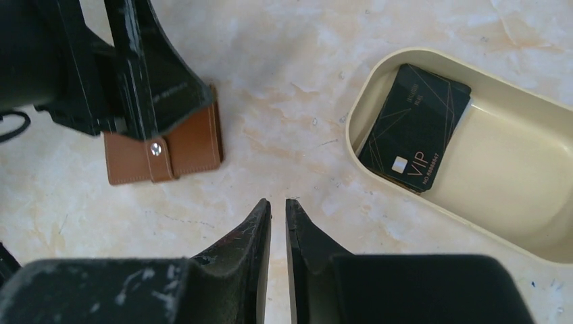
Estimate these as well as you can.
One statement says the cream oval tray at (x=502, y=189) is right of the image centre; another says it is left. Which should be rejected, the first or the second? the second
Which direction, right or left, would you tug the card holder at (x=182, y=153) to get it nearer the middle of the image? right
